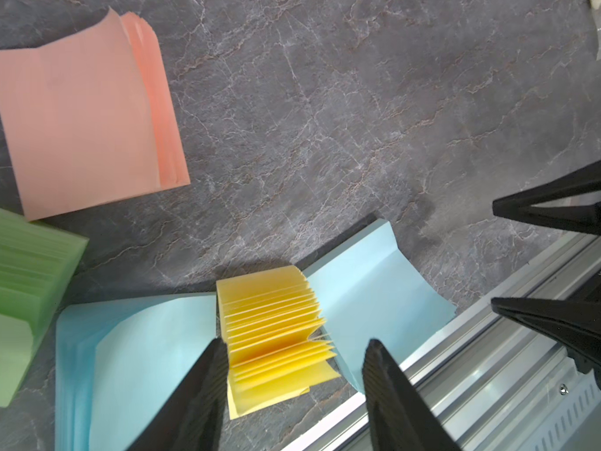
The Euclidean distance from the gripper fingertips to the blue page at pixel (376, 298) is 12.1 cm.
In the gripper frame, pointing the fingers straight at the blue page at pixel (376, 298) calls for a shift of 5.8 cm right and 6.4 cm down.
